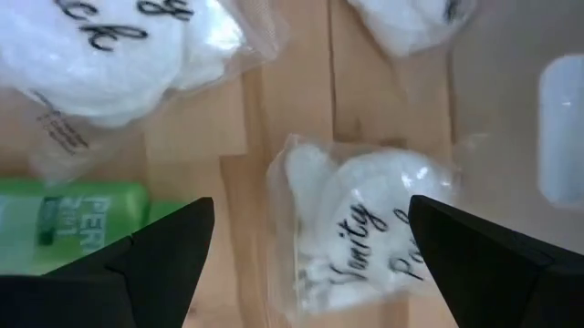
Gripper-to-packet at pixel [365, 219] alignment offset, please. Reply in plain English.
That's 0.025 meters to the right and 0.020 meters down.
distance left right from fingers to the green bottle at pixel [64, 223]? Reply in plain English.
Maybe 0.088 meters to the left.
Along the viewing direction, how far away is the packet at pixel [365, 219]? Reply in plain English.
It's about 0.144 meters away.
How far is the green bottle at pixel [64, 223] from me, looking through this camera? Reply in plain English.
Close to 0.101 meters.
